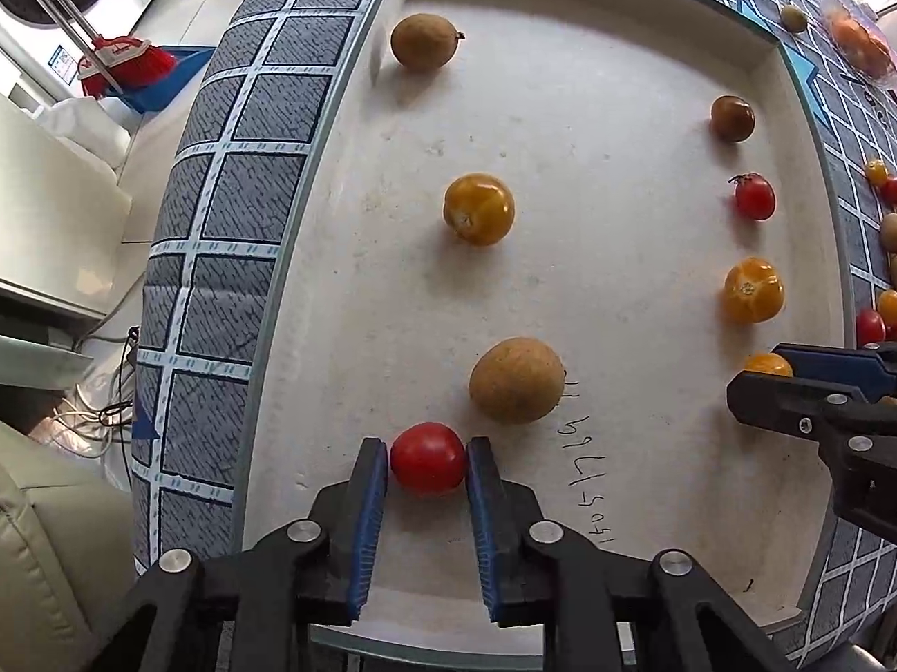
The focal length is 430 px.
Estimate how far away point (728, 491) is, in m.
0.127
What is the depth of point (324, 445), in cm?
12.7
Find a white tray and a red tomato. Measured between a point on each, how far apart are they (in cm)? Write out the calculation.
White tray: pixel (578, 89), depth ~ 14.8 cm
Red tomato: pixel (428, 460), depth ~ 10.8 cm
Offset across the image ~ 15.0 cm
Depth offset = 14.8 - 10.8 = 4.0 cm
Distance = sqrt(offset across the image**2 + depth offset**2) = sqrt(15.0**2 + 4.0**2) = 15.5 cm
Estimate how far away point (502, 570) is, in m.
0.070
